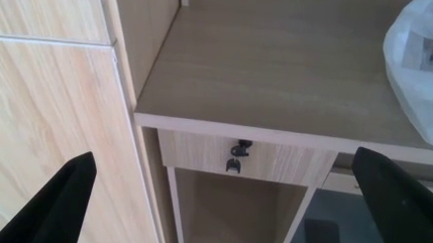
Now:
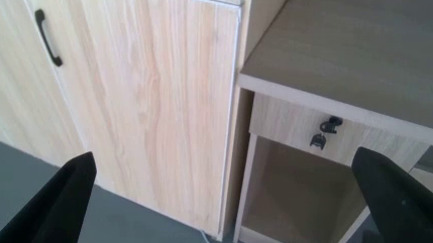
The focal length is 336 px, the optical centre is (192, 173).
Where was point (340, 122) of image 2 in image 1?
[250, 144]
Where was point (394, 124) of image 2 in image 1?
[300, 139]
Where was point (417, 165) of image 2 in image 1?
[332, 170]
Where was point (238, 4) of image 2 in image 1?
[109, 44]
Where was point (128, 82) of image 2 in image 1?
[17, 137]
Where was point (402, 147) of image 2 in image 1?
[314, 157]
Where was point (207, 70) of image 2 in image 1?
[98, 113]
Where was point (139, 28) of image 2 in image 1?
[9, 81]
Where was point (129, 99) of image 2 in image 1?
[25, 153]
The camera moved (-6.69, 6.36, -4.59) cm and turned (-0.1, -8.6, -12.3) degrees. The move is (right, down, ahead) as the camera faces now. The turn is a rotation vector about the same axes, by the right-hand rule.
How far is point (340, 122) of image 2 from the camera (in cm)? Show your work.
Same point in image 1: (250, 144)
Lens distortion: small
With the camera's turn undone = (250, 144) rotated by (0.1, 8.6, 12.3) degrees = (309, 161)
Parallax in y = 161 - 122 = 39 px
Pixels from centre = 161 - 173 = -12 px
Depth = (focal length * move down - pixels from centre * move ahead) / parallax = (336 * 6.36 - (-12) * (-4.59)) / 39 = (2136.96 - 55.08) / 39 = 2081.88 / 39 = 53.4 cm
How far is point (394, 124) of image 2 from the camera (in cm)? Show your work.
Same point in image 1: (300, 139)
Lens distortion: small
With the camera's turn undone = (300, 139) rotated by (0.1, 8.6, 12.3) degrees = (364, 167)
Parallax in y = 167 - 124 = 43 px
Pixels from centre = 167 - 173 = -6 px
Depth = (focal length * move down - pixels from centre * move ahead) / parallax = (336 * 6.36 - (-6) * (-4.59)) / 43 = (2136.96 - 27.54) / 43 = 2109.42 / 43 = 49.1 cm
